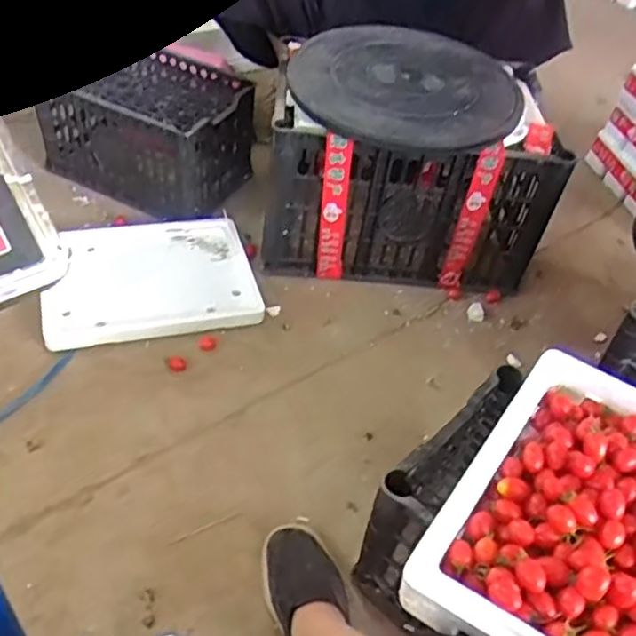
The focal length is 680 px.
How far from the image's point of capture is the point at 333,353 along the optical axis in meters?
1.114

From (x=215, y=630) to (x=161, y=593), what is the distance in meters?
0.078

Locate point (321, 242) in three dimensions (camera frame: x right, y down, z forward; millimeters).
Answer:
(5, -128, 1149)

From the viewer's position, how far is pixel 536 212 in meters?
1.099

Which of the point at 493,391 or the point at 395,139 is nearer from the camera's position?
the point at 493,391

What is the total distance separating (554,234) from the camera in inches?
52.88

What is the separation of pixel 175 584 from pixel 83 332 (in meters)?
0.414

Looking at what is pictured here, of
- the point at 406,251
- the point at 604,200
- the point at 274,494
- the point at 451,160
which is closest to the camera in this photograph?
the point at 274,494

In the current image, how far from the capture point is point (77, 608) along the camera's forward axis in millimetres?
799

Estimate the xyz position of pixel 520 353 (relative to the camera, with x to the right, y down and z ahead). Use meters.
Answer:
(0.336, 0.060, 1.128)

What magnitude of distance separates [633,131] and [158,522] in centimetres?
117.6

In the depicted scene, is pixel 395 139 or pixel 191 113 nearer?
pixel 395 139

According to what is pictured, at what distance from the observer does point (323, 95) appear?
1.029m

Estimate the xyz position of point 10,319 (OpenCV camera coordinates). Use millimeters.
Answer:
(-461, 2, 1018)

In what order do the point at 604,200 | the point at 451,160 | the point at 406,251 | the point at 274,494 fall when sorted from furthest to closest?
the point at 604,200 → the point at 406,251 → the point at 451,160 → the point at 274,494

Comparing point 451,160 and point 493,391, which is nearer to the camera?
point 493,391

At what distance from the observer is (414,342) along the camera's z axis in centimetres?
114.9

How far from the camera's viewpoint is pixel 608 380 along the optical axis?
0.756m

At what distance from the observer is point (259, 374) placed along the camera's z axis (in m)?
1.073

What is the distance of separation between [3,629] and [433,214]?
82.8 cm

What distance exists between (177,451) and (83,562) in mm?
182

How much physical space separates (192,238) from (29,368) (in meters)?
0.363

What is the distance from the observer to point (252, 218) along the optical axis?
1.296 metres
